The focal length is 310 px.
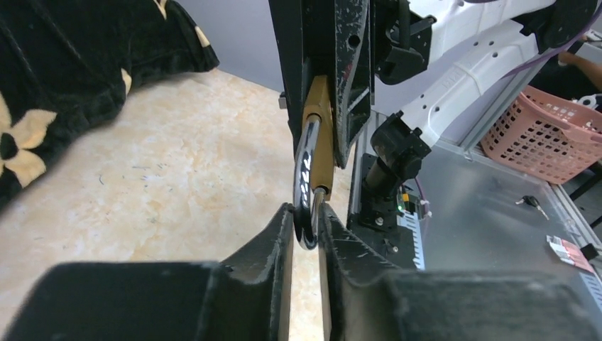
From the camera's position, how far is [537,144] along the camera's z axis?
75.3 centimetres

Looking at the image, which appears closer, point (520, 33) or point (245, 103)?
point (520, 33)

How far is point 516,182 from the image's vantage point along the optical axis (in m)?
0.78

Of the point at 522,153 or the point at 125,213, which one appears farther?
the point at 522,153

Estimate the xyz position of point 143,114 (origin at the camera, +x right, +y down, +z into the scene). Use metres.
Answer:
(-0.292, -0.102, 0.548)

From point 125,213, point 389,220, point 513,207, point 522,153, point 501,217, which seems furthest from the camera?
point 522,153

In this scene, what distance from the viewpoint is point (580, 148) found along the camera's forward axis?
73.1 centimetres

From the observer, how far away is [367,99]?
0.23 metres

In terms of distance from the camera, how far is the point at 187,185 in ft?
1.52

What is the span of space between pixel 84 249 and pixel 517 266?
675mm

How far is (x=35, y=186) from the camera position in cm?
38.9

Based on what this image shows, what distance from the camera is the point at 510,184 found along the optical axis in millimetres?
766

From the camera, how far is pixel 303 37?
0.674ft

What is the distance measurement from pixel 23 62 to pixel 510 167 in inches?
39.38

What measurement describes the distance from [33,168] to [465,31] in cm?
53.4

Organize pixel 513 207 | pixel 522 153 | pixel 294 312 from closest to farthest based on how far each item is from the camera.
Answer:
1. pixel 294 312
2. pixel 513 207
3. pixel 522 153

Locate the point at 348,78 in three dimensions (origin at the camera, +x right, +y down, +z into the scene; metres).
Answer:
(0.026, -0.057, 0.189)

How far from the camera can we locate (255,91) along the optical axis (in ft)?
2.36

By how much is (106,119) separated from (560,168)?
1.02 metres

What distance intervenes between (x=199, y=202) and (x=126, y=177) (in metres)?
0.11

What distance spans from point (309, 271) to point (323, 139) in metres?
0.30

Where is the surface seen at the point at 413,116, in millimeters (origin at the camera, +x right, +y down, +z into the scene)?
(164, -82, 467)
